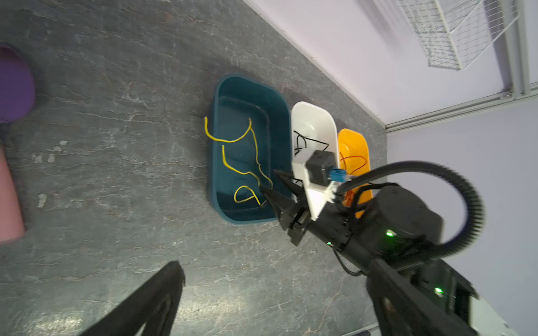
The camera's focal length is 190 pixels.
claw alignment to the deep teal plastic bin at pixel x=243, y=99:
5.6 cm to the left, 2.4 cm up
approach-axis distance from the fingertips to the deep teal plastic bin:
35.9 cm
